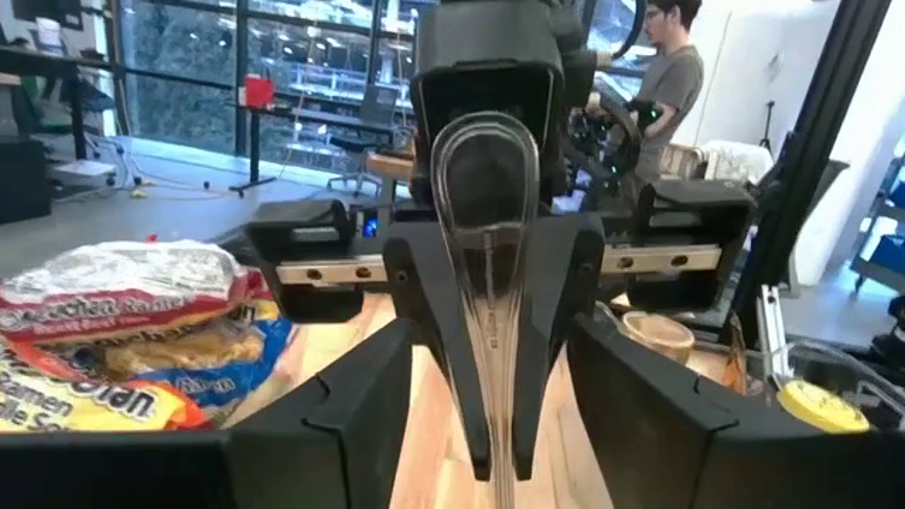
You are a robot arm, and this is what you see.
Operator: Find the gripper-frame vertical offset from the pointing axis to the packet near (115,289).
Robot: 47 mm down
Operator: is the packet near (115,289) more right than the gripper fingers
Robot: no
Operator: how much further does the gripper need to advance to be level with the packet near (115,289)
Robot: roughly 136 mm
